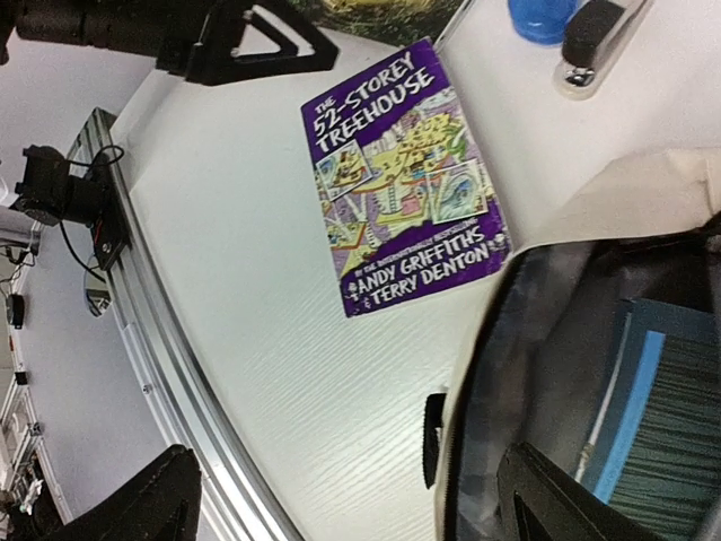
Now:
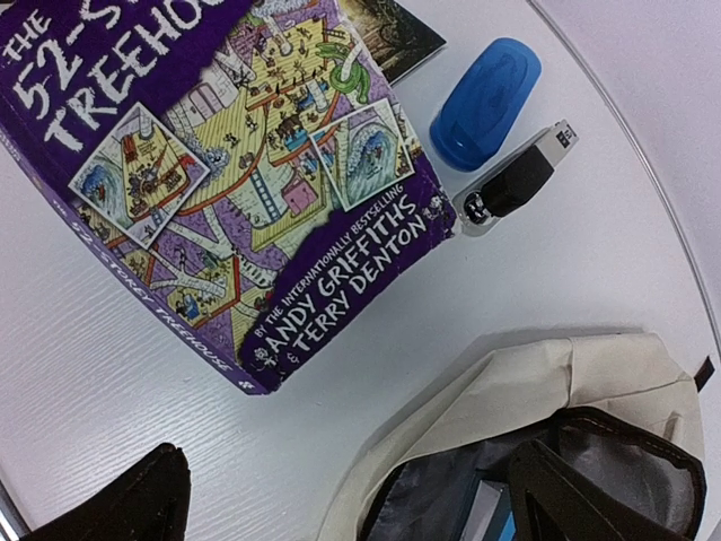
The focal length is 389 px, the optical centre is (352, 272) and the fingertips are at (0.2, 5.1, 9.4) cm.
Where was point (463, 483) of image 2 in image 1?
[607, 312]
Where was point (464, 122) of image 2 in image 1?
[533, 5]
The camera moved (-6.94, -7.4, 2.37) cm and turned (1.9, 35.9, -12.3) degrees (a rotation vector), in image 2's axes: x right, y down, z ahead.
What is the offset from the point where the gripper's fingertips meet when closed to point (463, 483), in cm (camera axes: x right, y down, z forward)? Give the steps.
Match in image 1: (607, 312)
Lens distortion: too large to triangulate
Estimated depth ~ 21.6 cm
Right of the camera ~ 7.0 cm
Down from the camera ~ 13.5 cm
From the fingertips = (right, down, depth) - fingertips = (7.0, 13.5, 21.6) - (0.2, 5.1, 9.4) = (6.8, 8.4, 12.2) cm
Between the fingers? no
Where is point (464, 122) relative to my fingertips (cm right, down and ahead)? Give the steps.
Match in image 1: (533, 5)
Lens distortion: too large to triangulate
Estimated depth ~ 27.2 cm
Right of the camera ~ 8.4 cm
Down from the camera ~ -11.3 cm
From the fingertips = (right, down, depth) - fingertips = (8.4, -11.3, 27.2) - (0.2, 5.1, 9.4) = (8.2, -16.4, 17.8) cm
Between the fingers? no
